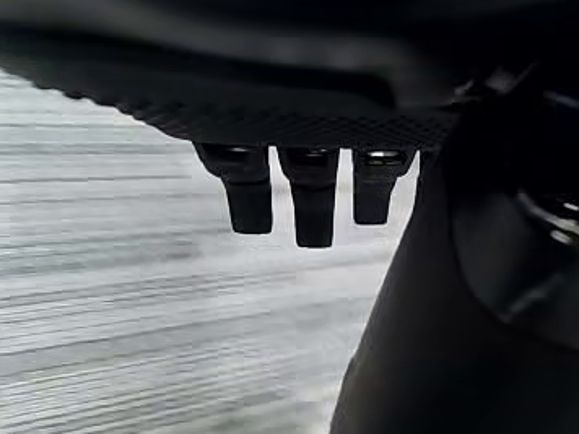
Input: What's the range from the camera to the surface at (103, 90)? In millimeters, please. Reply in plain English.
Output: The surface at (103, 90) has a depth from the camera of 71 millimeters.
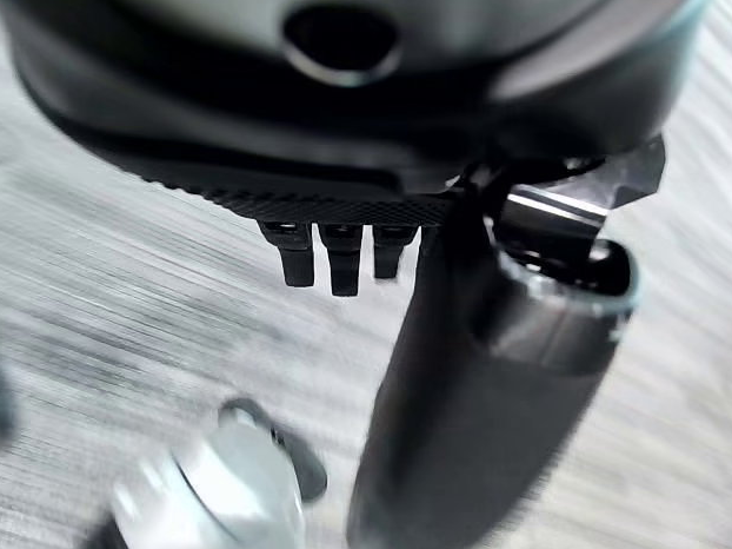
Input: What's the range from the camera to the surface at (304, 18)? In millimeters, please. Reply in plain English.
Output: The surface at (304, 18) has a depth from the camera of 40 millimeters.
